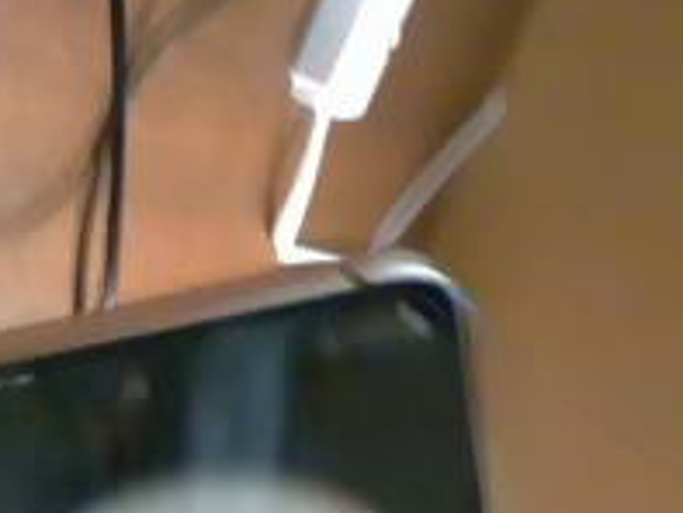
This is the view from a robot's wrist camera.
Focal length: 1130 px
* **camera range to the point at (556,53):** 0.92 m
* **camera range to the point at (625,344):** 0.89 m
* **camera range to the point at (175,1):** 0.44 m
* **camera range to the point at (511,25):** 0.90 m
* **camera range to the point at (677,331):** 0.88 m
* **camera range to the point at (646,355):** 0.88 m
